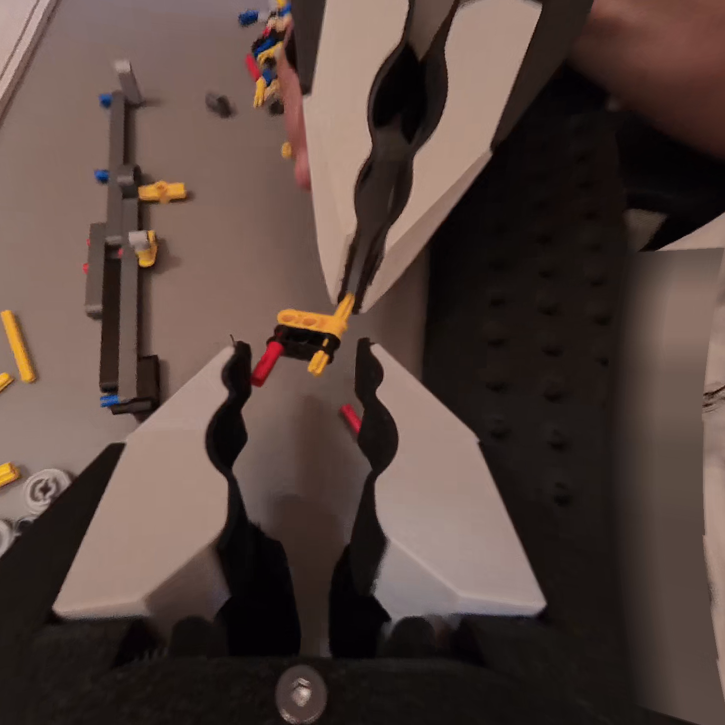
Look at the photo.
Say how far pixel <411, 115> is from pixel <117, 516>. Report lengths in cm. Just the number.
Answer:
19.6
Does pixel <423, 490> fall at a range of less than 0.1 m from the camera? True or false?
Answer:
true
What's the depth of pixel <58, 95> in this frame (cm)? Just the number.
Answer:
25.4
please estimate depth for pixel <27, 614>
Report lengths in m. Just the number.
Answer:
0.052
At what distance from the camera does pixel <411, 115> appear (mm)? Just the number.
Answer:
198
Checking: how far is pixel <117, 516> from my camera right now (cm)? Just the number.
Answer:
6.9
